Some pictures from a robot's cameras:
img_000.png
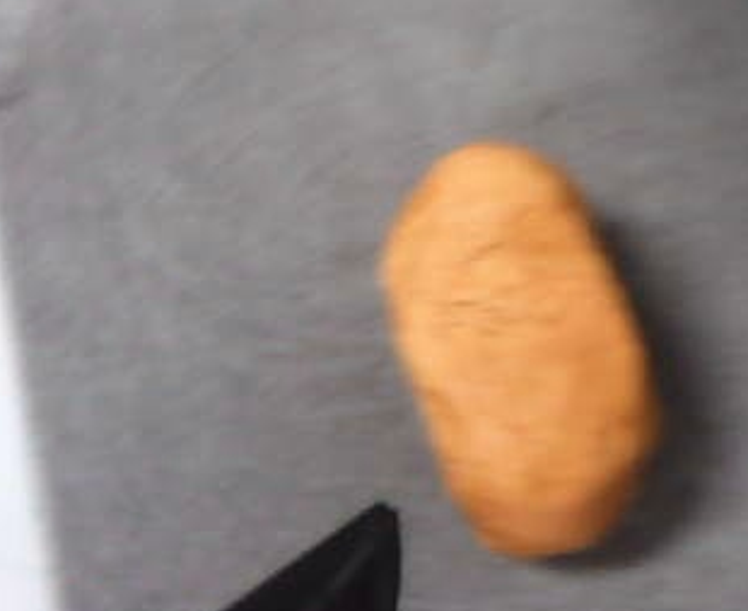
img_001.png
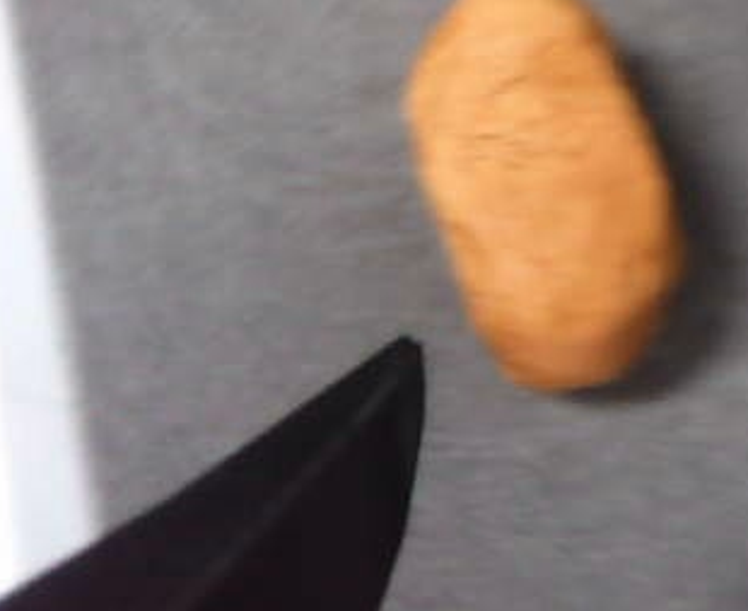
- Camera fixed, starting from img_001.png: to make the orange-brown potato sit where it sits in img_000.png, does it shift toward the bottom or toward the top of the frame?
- Toward the bottom
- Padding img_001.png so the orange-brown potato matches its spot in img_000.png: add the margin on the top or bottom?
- Top
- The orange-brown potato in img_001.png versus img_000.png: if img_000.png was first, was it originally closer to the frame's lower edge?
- Yes
